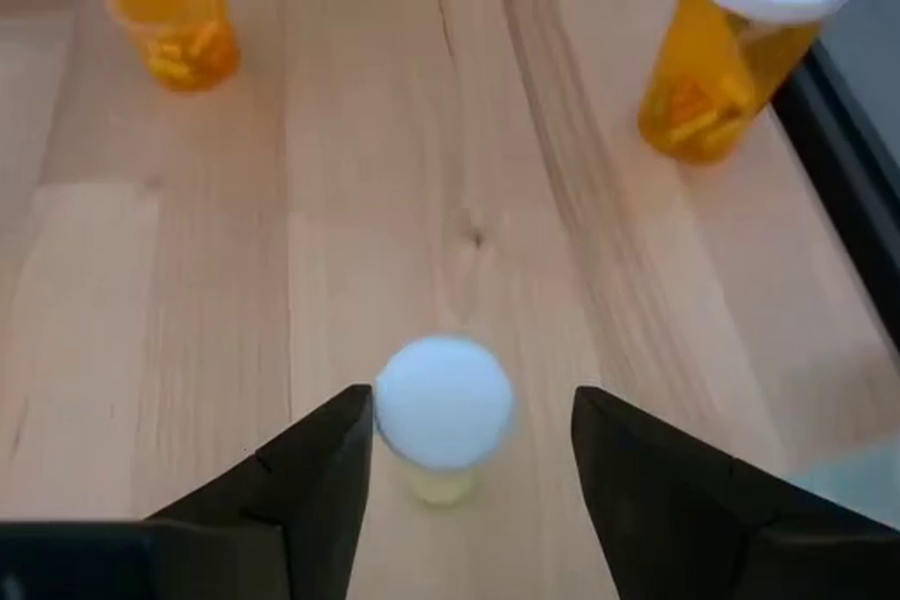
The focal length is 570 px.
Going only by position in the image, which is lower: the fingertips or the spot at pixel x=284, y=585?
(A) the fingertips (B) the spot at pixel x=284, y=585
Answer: B
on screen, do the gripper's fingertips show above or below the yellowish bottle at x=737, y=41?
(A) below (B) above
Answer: A
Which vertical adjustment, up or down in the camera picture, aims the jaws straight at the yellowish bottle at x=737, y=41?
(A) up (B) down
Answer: A
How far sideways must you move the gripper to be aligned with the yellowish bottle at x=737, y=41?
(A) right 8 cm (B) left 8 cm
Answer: A
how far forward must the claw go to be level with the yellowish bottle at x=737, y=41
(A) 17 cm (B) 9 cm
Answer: B
